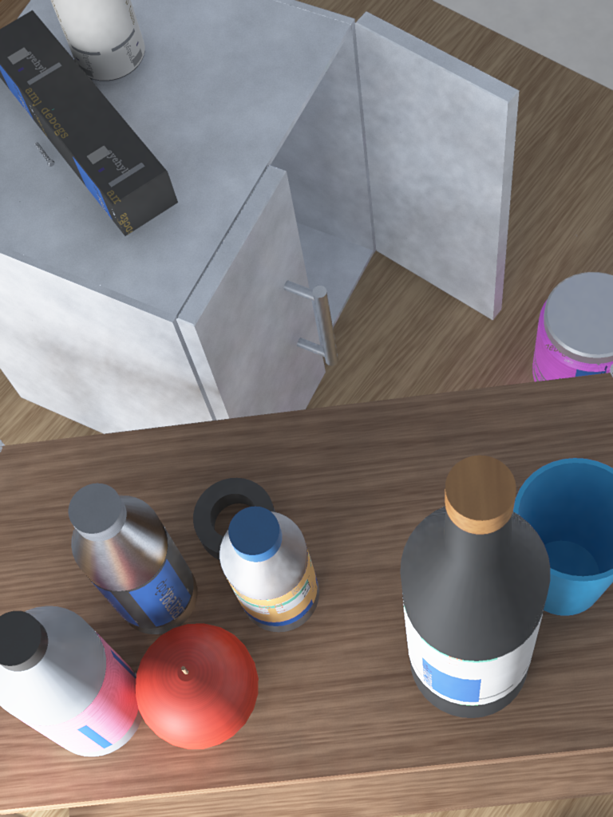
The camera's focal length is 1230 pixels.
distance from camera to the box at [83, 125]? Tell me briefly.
Measured from the camera, the box at [83, 125] is 85.0 centimeters away.

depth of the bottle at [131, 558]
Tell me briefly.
From the lens, the bottle at [131, 558] is about 71.2 centimeters away.

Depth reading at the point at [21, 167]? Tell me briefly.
Relative to the camera, the point at [21, 167] sits at a depth of 88.8 centimeters.

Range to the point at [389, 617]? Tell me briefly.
The point at [389, 617] lies at roughly 81.3 centimeters from the camera.

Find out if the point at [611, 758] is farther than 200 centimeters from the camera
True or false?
False

